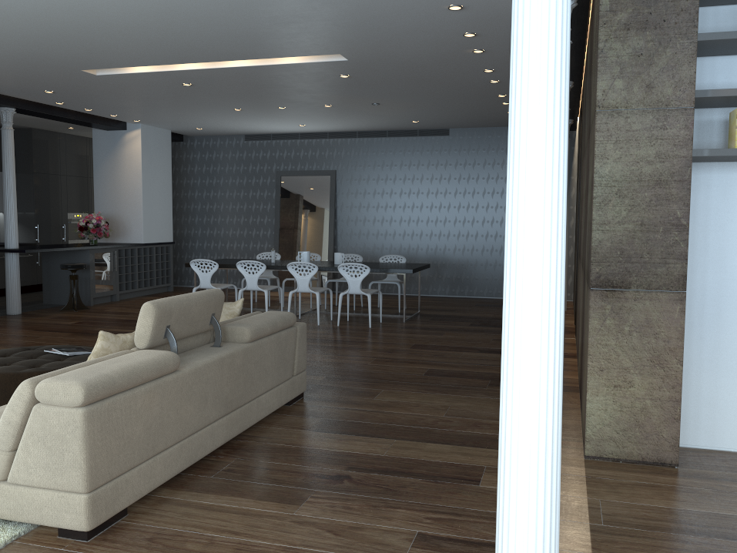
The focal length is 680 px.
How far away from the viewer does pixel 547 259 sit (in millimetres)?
1887

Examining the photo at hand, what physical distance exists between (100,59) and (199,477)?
5029mm

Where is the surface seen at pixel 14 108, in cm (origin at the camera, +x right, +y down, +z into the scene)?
(-493, -234, 953)

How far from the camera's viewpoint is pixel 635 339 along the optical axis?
386 cm

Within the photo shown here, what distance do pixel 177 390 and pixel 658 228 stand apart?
2751 millimetres

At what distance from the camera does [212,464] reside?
387 cm

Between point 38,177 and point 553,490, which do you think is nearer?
point 553,490

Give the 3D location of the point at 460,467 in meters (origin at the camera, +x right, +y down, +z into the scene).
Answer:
(0.52, 1.08, 3.84)

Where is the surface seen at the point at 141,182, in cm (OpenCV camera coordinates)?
(-393, -162, 1184)

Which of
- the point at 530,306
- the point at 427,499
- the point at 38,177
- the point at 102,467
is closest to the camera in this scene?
the point at 530,306

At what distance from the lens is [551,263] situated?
6.22 ft

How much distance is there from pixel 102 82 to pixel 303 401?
519 cm

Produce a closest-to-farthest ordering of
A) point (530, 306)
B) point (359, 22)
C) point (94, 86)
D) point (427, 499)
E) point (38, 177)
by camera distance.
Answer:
point (530, 306), point (427, 499), point (359, 22), point (94, 86), point (38, 177)

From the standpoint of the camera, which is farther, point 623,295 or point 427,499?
point 623,295

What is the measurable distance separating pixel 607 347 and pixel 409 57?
3.99 m

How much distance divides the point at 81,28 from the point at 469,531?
5.19 metres

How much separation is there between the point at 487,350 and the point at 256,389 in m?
3.49

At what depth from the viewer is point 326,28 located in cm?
577

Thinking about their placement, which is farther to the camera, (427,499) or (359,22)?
(359,22)

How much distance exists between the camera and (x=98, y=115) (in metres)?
10.8

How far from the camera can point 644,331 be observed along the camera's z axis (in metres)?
3.84

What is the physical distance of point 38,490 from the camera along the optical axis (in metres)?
2.98

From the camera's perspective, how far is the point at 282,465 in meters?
3.86
